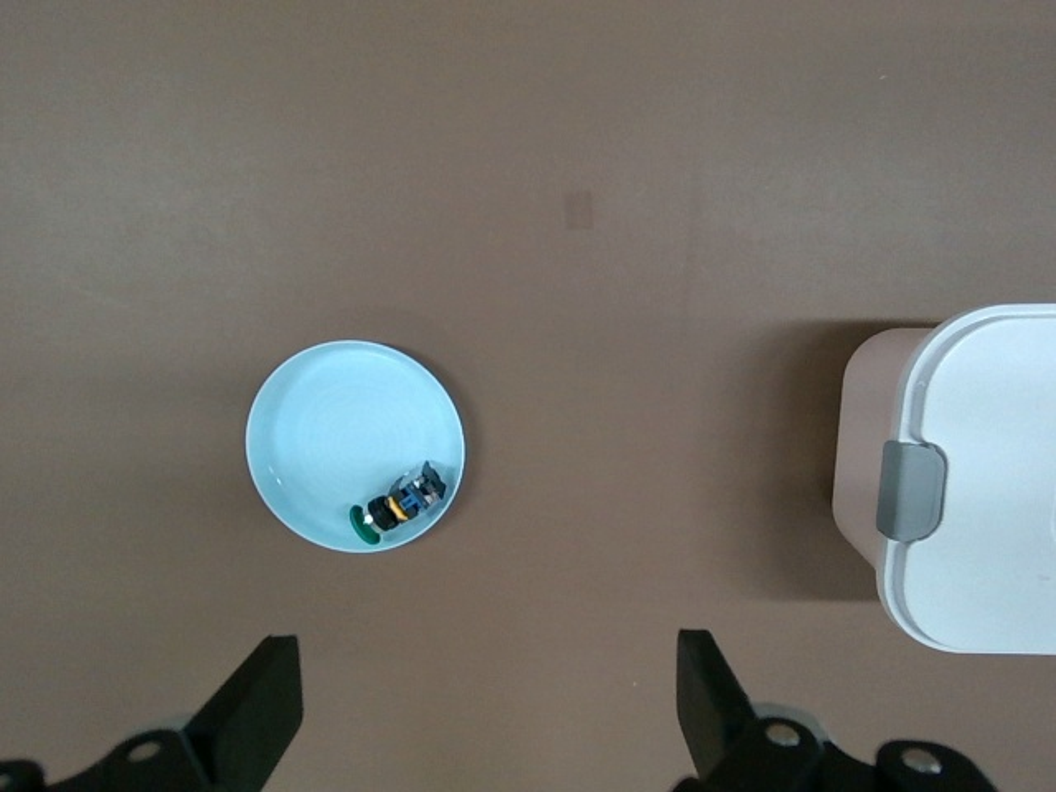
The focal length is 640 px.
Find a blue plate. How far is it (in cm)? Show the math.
Pixel: (350, 413)
Edge pixels: (246, 447), (464, 447)
Span in pixels = 464 - 246 = 218 px
Actual span: about 18.6 cm
Depth = focal length * actual span / span in pixels = 640 * 18.6 / 218 = 54.6 cm
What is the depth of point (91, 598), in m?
0.583
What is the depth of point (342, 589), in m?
0.582
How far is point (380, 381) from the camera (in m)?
0.548
